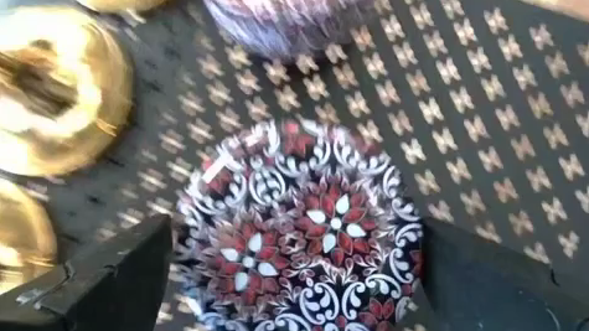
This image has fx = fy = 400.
Input: Give the depth of point (458, 72) relative to the camera.
Output: 0.126 meters, roughly.
Input: how far the patterned red cup @ (300, 243) from point (389, 248)
Output: The distance is about 0.021 meters.
Input: Need depth of the patterned red cup @ (300, 243) from the camera.
Output: I'd say 0.097 meters.
Input: What's the distance from my viewpoint to point (158, 79)?
Output: It's 0.129 meters away.
Input: Does point (108, 62) appear deeper in the image than point (314, 128)? True or false?
Output: True.
Input: Find the depth of point (190, 155).
Output: Somewhere near 0.125 meters.
Input: What is the distance between the camera and point (389, 248)?
Output: Somewhere near 0.097 meters.
Input: What depth does the camera see point (574, 149) at?
Output: The depth is 0.121 meters.
